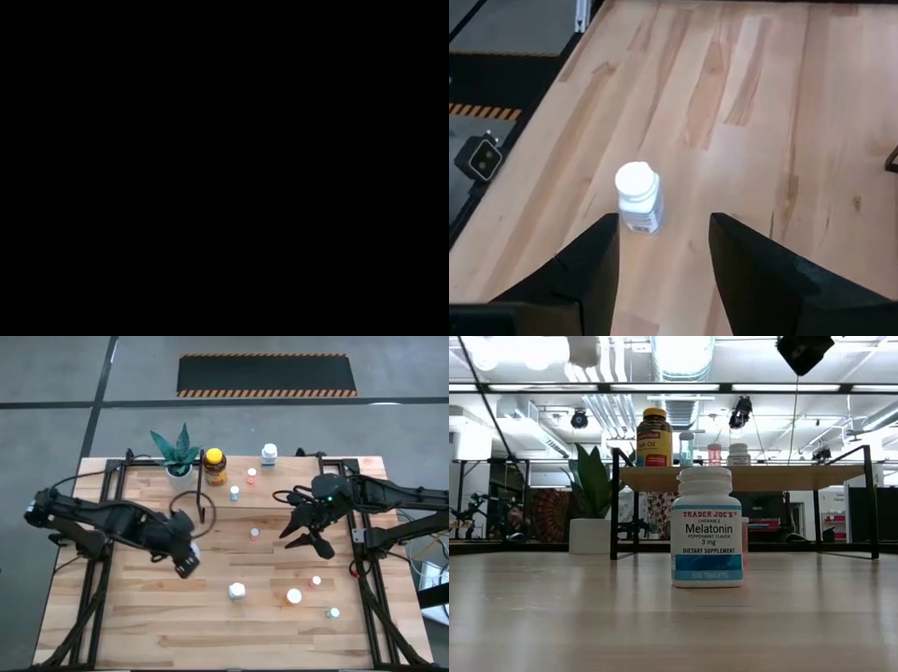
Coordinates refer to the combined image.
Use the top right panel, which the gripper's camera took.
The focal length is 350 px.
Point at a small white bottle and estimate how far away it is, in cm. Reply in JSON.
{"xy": [639, 197], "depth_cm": 33.7}
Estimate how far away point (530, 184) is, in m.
0.468
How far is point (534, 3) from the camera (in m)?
2.550
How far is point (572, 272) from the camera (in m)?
0.068
